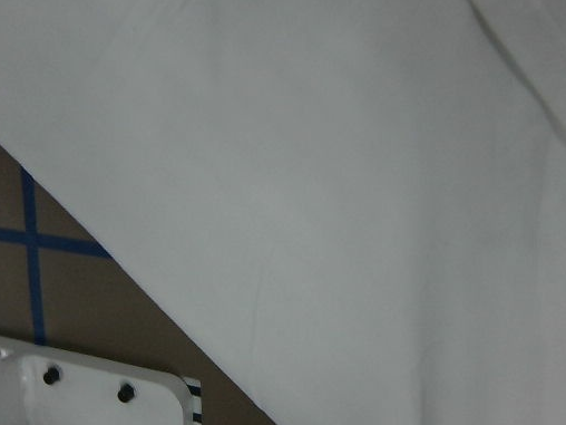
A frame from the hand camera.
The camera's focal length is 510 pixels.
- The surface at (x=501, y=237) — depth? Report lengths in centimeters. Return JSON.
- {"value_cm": 26.9}
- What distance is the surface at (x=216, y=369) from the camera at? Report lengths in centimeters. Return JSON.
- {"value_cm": 34.4}
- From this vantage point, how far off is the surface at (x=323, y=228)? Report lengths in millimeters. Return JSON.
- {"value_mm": 293}
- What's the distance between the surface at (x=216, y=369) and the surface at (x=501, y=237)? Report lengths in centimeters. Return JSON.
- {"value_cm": 19.7}
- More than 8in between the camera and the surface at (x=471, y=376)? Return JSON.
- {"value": true}
